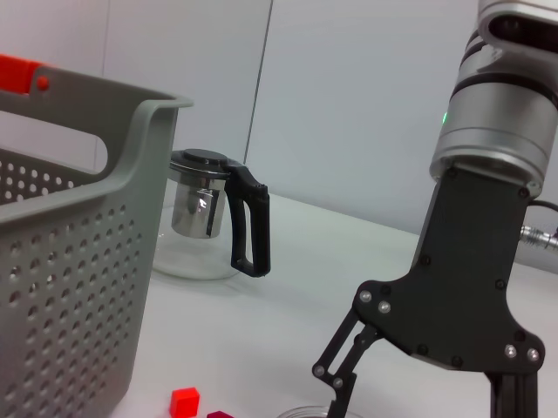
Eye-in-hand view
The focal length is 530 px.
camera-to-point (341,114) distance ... 89.9 cm
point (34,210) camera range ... 19.0 cm
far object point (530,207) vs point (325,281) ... Point (530,207)
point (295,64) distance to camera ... 90.4 cm
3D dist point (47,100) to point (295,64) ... 60.4 cm
